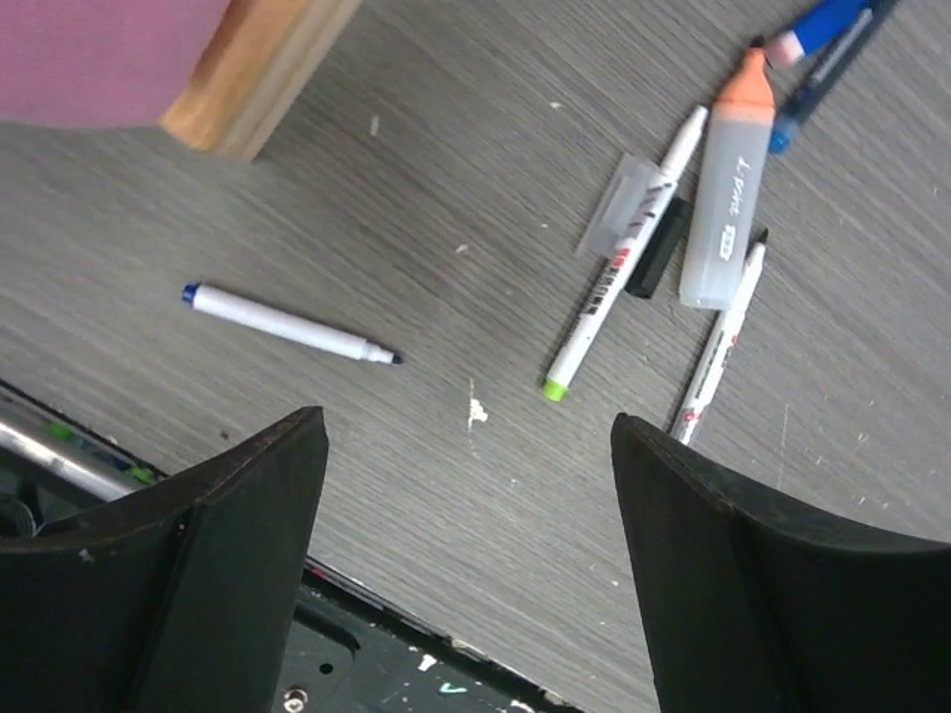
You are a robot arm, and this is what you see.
Assuming grippers parked at each side edge of the image and the closer one picks things up, will the right gripper pick up the black cap at (675, 223)?
=> yes
Hit the black cap at (675, 223) sideways toward the farthest side edge of the frame. Which way is that, right or left?
=> left
